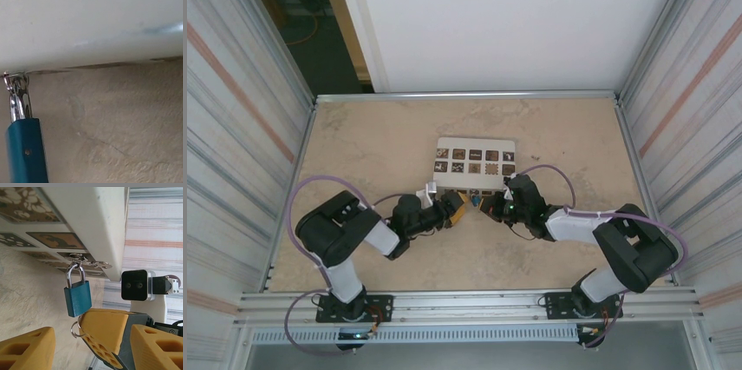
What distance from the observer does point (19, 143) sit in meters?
0.090

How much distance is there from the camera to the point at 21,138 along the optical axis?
0.295 feet

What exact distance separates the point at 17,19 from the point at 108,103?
8.4 cm

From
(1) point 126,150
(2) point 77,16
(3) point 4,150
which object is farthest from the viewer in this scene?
(3) point 4,150

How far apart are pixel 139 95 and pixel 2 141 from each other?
113mm

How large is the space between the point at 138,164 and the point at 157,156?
0.033 feet

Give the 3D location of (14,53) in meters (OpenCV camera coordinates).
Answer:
(-0.017, -0.008, 0.070)

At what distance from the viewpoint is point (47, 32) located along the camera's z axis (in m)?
0.063

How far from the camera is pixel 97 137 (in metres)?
0.152

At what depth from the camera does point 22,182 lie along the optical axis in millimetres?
87

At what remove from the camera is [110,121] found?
5.74 inches

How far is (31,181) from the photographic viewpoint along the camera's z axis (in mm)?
87

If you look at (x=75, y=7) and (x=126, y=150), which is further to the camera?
(x=126, y=150)

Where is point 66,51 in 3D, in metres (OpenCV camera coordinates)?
(-0.005, -0.007, 0.062)

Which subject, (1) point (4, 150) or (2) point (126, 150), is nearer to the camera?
(2) point (126, 150)

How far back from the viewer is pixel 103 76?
148mm

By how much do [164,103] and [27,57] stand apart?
2.86 inches

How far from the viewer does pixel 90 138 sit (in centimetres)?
15.5

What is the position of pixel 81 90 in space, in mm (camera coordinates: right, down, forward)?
(-5, 0, 158)

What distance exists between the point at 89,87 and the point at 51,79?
2.8cm

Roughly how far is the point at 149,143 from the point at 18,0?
85mm

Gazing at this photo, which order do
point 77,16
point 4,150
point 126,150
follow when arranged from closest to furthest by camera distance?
point 77,16 → point 126,150 → point 4,150
